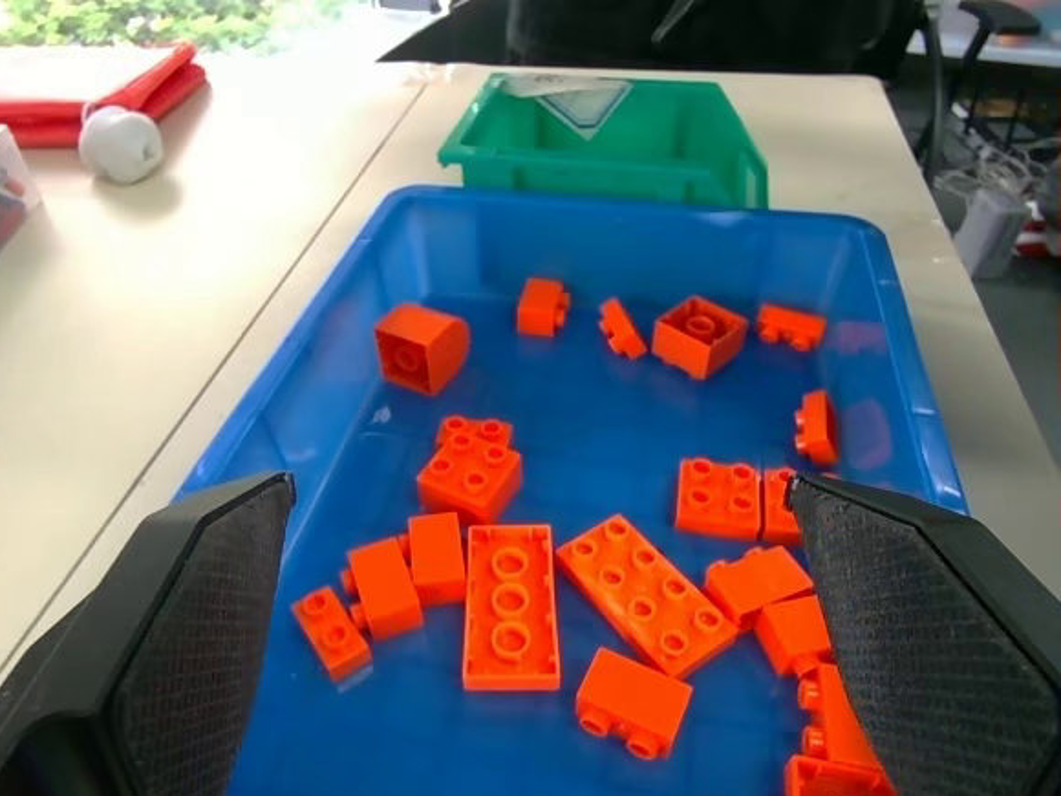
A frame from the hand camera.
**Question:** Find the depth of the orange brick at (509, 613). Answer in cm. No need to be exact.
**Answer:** Estimated at 23 cm.

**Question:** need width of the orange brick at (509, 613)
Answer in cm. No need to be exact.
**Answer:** Close to 3 cm.

